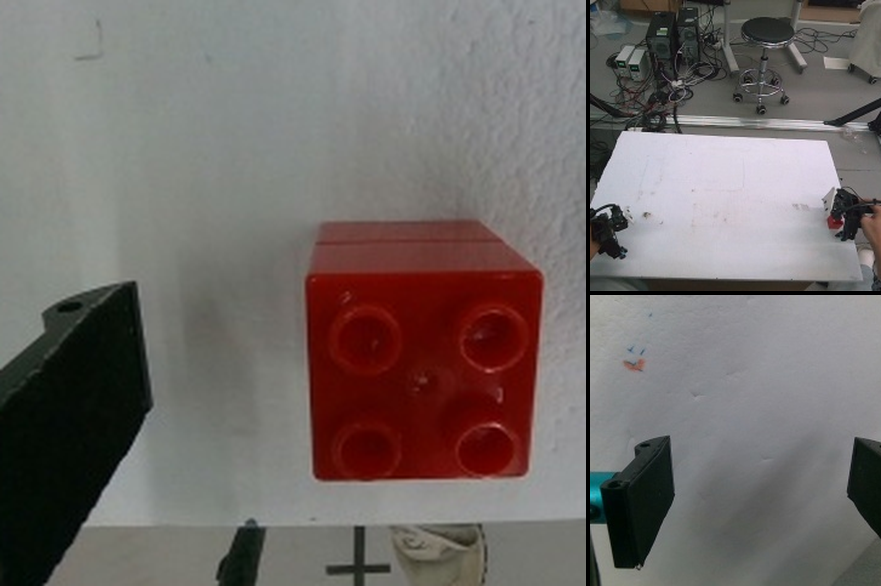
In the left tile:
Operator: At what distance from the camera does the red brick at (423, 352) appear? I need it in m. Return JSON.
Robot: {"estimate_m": 0.076}
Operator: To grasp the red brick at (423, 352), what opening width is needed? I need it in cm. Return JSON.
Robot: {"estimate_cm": 3.1}
